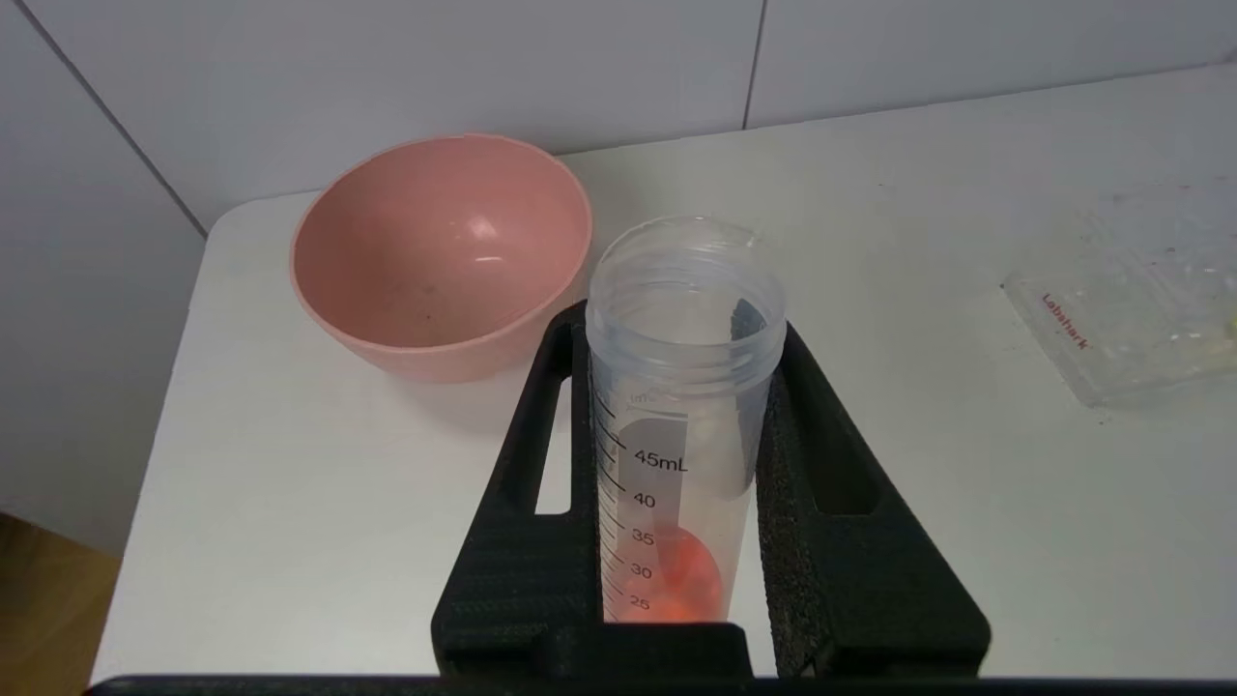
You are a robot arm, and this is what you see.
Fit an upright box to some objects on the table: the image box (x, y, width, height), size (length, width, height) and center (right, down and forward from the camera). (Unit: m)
1. pink bowl: [290, 134, 301, 248], [0.153, 0.144, 0.081], [-0.085, -0.038, 0.343] m

